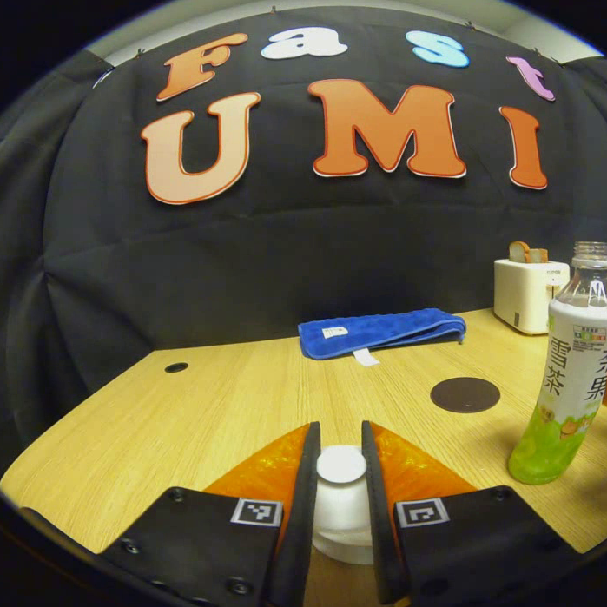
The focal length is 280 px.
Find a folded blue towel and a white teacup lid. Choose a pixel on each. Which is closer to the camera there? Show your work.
Folded blue towel: pixel (380, 332), depth ≈ 59.1 cm
White teacup lid: pixel (341, 467), depth ≈ 10.3 cm
Comparison: 10.3 < 59.1
Closer to the camera: white teacup lid
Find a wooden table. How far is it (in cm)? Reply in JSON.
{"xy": [198, 425], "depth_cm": 31.5}
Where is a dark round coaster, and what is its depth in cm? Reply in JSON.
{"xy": [465, 395], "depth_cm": 34.3}
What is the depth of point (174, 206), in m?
0.516
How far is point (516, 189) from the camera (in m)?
0.546
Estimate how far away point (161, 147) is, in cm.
45.5
